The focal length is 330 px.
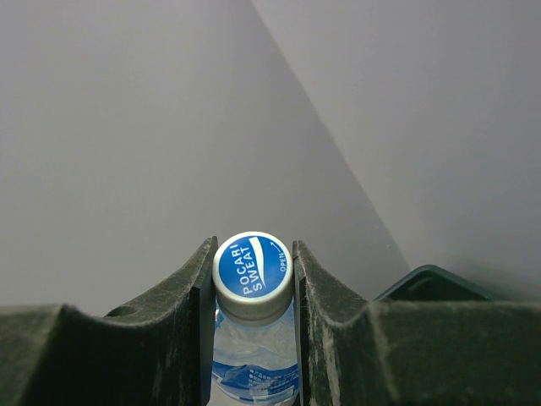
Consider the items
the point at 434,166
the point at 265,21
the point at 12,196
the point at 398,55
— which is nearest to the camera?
the point at 398,55

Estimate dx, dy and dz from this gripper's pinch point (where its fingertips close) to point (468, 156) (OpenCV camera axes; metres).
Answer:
(0.215, -0.072, 0.201)

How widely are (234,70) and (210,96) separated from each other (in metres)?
0.056

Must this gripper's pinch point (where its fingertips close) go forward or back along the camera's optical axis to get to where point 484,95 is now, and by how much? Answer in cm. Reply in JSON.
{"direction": "forward", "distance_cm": 15.6}

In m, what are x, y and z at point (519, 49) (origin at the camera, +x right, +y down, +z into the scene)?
(0.198, -0.125, 0.263)

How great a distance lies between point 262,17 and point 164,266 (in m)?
0.421

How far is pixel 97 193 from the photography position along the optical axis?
0.474 meters

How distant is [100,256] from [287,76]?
0.397 meters

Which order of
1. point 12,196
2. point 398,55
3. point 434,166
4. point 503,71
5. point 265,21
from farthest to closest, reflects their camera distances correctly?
point 265,21
point 12,196
point 434,166
point 398,55
point 503,71

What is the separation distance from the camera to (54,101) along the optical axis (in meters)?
0.455

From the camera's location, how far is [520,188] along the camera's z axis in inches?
12.54

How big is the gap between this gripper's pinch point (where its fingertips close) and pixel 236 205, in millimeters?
374

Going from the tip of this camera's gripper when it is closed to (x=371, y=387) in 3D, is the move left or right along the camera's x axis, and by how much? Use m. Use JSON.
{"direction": "right", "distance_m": 0.018}

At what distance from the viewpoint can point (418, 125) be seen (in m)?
0.390

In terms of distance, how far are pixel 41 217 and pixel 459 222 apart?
56.2 cm

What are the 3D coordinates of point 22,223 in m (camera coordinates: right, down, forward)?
(-0.348, 0.025, 0.454)

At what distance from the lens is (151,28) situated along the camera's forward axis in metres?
0.477

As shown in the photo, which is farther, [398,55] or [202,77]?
[202,77]

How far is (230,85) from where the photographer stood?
508 millimetres

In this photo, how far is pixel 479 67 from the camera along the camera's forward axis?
0.978 feet

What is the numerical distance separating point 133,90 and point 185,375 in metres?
0.483

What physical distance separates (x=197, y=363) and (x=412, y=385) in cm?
7.5

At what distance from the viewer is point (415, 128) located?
0.396 m

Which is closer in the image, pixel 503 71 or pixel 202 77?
pixel 503 71

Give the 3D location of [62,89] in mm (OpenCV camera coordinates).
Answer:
(-293, -162, 457)

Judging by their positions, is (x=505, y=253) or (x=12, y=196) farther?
(x=12, y=196)

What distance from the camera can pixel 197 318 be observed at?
94mm
